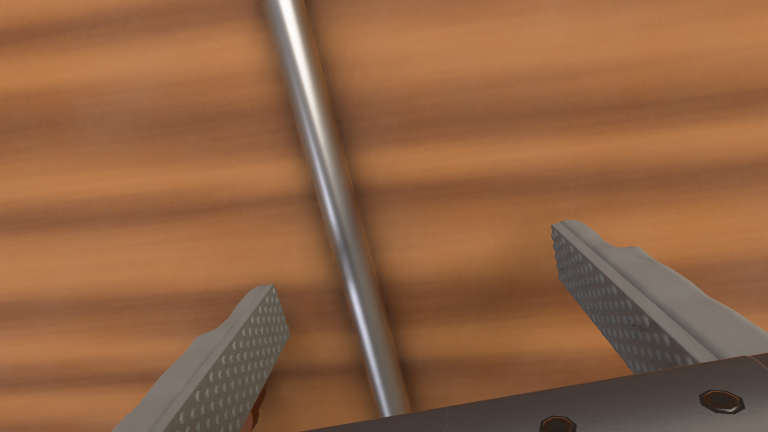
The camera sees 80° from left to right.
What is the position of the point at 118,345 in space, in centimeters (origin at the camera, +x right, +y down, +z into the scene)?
(-13.3, 6.5, 23.1)

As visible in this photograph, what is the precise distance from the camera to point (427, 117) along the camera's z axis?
0.191m

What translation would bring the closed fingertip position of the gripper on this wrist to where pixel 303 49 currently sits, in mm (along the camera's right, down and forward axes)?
(-42, -89, -10)

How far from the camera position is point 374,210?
0.666 ft

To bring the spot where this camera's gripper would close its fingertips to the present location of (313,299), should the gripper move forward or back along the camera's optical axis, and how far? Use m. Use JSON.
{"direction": "forward", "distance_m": 0.033}

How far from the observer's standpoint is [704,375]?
0.211 ft

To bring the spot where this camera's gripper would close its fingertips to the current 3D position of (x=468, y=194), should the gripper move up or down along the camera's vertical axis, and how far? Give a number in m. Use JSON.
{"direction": "up", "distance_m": 0.036}

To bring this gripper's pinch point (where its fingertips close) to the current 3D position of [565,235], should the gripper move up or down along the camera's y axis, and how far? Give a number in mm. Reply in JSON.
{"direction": "up", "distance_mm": 20}

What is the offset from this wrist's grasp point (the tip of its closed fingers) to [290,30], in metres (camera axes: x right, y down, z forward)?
(-0.047, -0.095, -0.012)

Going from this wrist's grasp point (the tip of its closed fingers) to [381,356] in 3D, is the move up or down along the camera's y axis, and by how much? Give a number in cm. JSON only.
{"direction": "down", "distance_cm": 3.6}

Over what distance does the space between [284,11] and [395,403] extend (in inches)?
6.75

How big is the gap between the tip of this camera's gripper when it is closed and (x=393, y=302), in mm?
34

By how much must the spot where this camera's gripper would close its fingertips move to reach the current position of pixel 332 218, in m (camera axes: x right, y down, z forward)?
(-0.033, -0.025, 0.006)

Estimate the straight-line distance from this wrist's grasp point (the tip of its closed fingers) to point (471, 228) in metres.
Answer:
0.038

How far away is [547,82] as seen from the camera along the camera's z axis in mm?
184

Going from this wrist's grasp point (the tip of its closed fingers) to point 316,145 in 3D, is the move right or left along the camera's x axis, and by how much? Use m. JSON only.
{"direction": "left", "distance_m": 0.039}

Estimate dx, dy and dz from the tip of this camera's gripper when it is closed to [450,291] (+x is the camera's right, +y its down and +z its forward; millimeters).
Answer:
(18, 8, 27)

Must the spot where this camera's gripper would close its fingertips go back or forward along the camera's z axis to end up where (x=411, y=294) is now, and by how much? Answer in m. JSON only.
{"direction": "forward", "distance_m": 0.029}
